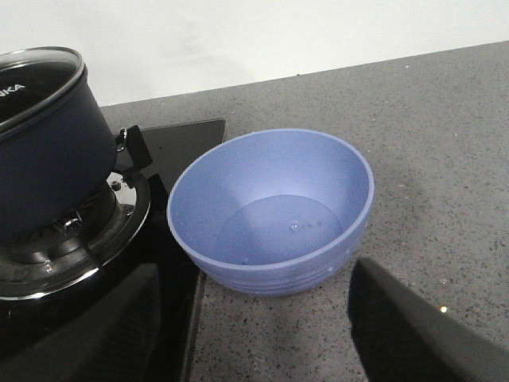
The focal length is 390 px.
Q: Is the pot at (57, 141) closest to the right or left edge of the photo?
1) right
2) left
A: 2
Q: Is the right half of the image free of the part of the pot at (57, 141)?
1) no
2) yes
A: 2
